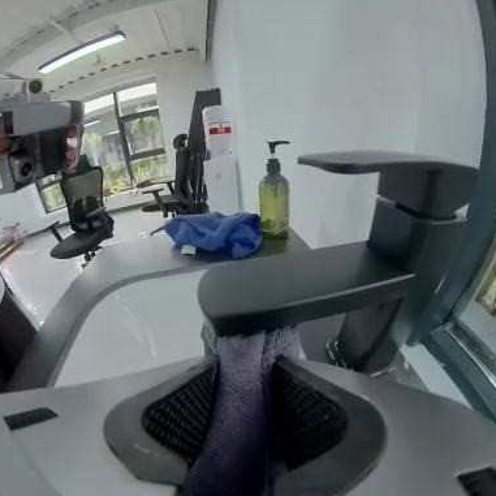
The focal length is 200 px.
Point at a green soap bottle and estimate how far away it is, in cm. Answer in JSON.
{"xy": [276, 201], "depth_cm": 35.9}
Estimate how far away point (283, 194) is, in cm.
35.4
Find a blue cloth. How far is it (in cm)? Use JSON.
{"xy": [215, 232], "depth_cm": 36.1}
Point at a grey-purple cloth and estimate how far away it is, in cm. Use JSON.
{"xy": [238, 434], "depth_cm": 8.8}
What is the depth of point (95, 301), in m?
0.28
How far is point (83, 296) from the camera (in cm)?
29.2
